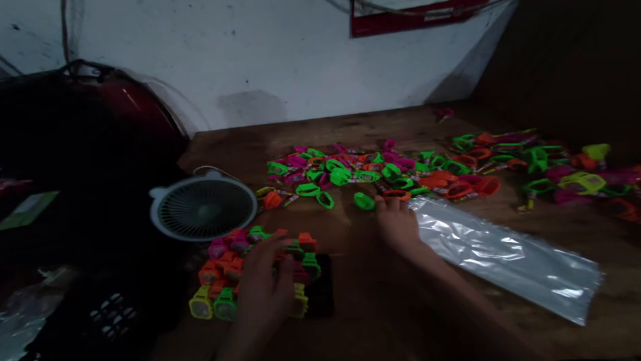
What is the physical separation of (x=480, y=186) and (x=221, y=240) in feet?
1.78

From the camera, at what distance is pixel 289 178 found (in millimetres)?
577

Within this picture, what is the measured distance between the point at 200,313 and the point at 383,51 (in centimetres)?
96.6

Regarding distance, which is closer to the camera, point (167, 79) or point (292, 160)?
point (292, 160)

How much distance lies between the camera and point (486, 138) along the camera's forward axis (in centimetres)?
63.3

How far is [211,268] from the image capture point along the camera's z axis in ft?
1.01

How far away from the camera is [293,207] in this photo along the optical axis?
1.688 feet

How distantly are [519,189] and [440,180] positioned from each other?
0.17 m

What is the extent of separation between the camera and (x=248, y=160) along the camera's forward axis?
27.92 inches

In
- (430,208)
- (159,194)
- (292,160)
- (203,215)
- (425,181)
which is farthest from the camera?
(292,160)

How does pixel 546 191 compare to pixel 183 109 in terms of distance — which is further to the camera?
pixel 183 109

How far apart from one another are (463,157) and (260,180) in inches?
21.89

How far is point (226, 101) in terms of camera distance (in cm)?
78.6

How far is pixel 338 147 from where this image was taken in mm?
680

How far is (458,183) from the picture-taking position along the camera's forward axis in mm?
511

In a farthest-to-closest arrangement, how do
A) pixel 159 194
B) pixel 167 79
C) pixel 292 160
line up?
pixel 167 79 → pixel 292 160 → pixel 159 194

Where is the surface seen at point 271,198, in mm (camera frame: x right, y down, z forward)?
(-117, 56, 502)

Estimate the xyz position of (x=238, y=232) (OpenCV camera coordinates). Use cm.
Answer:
(-14.2, 11.8, 35.7)

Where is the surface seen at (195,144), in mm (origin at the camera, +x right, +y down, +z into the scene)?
(-499, -193, 830)

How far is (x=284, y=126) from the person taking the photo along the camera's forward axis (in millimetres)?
857

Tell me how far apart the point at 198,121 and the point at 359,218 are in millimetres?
812

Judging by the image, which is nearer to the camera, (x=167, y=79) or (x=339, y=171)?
(x=339, y=171)

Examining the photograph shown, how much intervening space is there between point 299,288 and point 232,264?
0.356 ft
